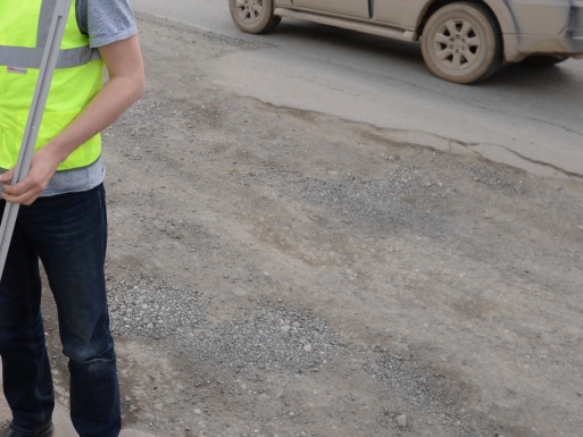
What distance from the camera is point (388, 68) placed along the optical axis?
27.1ft

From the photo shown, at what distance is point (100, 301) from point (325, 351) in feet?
4.70

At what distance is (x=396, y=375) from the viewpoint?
334cm

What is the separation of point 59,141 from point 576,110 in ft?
20.4

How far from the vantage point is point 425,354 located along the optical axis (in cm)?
350

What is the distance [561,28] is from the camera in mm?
7188

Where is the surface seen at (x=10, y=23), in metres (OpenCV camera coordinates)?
(-0.72, -0.50, 1.84)

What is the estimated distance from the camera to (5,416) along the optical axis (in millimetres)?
2763

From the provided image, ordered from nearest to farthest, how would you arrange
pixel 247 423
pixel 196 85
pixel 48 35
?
pixel 48 35 → pixel 247 423 → pixel 196 85

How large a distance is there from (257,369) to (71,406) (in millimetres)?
1004

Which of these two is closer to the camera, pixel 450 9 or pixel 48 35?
pixel 48 35

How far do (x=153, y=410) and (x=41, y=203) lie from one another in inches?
47.2

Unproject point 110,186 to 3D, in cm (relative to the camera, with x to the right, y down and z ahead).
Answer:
(-116, -20, 479)

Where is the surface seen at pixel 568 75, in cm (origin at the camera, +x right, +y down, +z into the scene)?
(285, -153, 844)

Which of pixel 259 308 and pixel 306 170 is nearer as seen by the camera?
pixel 259 308

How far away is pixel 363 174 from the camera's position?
5.42 metres

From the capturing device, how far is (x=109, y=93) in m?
1.94

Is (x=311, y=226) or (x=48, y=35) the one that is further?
(x=311, y=226)

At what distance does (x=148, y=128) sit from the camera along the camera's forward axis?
592 cm

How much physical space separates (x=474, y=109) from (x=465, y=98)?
368mm

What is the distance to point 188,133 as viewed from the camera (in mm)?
5898

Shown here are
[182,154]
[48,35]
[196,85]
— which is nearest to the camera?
[48,35]

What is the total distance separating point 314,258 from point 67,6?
263 centimetres
